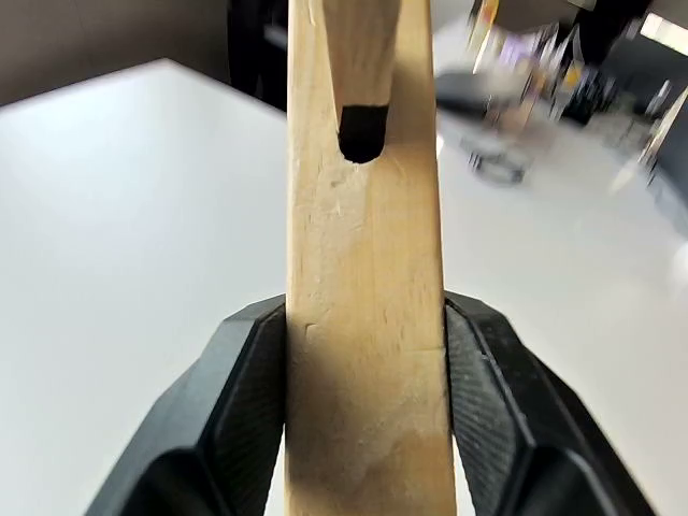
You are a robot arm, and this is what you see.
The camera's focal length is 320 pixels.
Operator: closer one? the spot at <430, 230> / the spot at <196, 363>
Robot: the spot at <196, 363>
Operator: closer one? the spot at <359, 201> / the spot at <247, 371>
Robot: the spot at <247, 371>
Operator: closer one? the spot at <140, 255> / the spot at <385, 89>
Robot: the spot at <385, 89>
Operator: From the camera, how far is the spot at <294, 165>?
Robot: approximately 88 mm
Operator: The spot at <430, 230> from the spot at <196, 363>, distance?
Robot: approximately 62 mm
